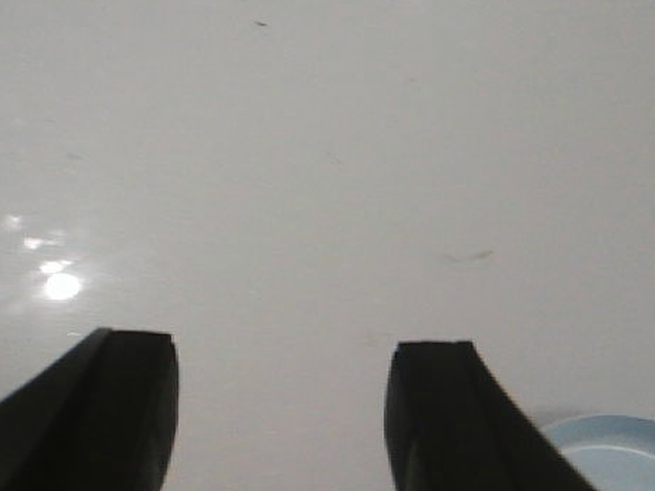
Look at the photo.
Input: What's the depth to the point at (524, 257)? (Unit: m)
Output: ~0.437 metres
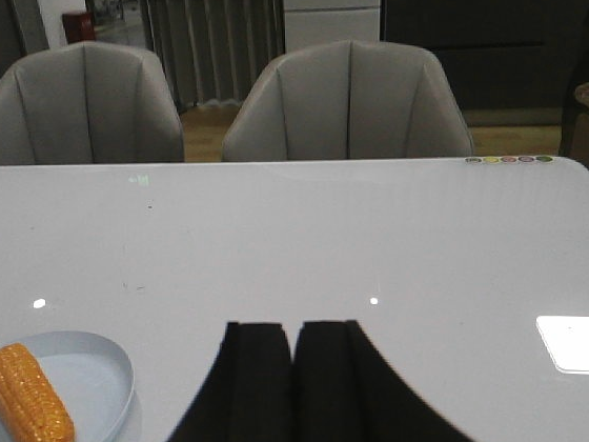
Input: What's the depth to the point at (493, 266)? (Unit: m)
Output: ~0.591 metres
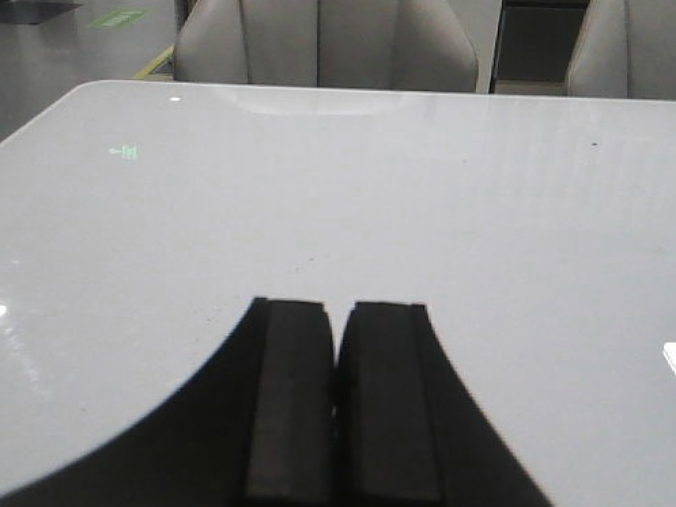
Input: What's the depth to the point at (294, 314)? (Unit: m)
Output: ~0.108 metres
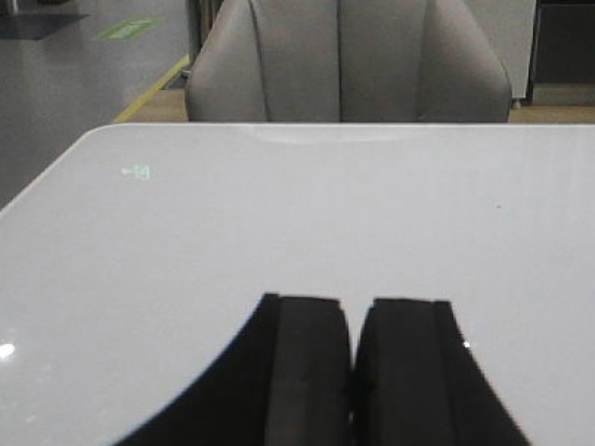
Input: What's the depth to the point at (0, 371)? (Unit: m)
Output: ~0.494 metres
